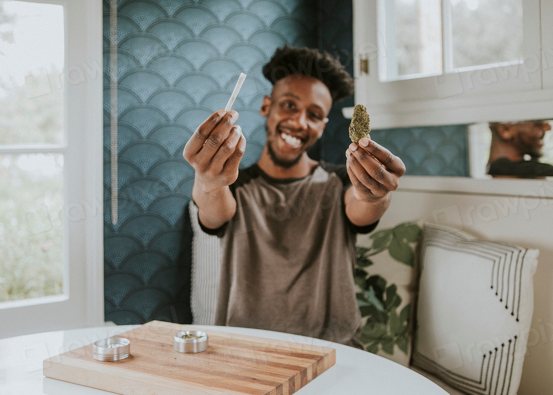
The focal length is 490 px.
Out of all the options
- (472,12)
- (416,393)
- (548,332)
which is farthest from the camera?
(472,12)

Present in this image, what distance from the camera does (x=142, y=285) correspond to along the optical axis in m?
2.05

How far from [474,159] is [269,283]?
0.87m

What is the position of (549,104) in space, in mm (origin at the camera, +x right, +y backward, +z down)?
(850, -1510, -290)

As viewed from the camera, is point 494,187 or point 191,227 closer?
point 494,187

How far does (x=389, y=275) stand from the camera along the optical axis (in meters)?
1.71

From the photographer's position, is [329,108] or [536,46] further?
[329,108]

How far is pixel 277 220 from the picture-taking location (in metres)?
1.76

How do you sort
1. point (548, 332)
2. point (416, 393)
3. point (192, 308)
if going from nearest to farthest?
1. point (416, 393)
2. point (548, 332)
3. point (192, 308)

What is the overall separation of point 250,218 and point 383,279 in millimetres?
517

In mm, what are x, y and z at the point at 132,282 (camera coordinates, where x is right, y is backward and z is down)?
(-603, -2033, 355)

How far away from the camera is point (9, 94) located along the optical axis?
71.0 inches

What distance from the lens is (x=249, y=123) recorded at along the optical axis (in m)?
2.30

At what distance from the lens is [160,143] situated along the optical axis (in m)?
2.06

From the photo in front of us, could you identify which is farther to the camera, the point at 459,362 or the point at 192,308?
the point at 192,308

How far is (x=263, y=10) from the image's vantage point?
91.7 inches

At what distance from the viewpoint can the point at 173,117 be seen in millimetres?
2084

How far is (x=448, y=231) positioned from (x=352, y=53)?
3.39 ft

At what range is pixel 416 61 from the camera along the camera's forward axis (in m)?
1.96

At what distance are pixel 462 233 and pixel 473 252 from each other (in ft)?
0.47

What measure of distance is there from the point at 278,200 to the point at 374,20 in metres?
0.88

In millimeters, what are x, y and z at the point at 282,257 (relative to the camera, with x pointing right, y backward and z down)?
(20, -1688, 207)

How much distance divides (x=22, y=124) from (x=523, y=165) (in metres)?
1.81
